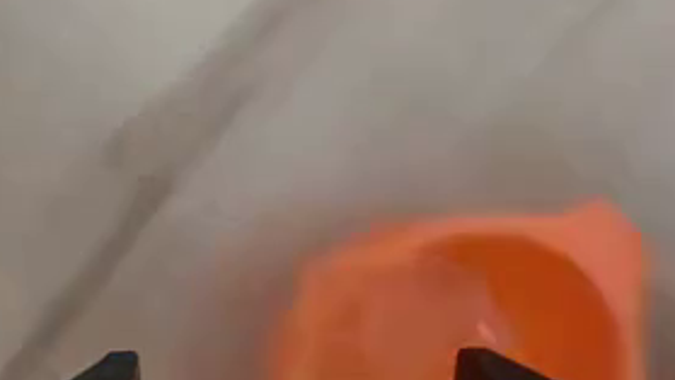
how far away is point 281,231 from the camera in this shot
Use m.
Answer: 0.142m
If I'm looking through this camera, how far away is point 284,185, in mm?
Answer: 142mm
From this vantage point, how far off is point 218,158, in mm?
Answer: 137mm
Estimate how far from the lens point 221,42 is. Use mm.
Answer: 137mm
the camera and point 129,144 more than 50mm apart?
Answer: Yes
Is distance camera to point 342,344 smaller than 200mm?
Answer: Yes
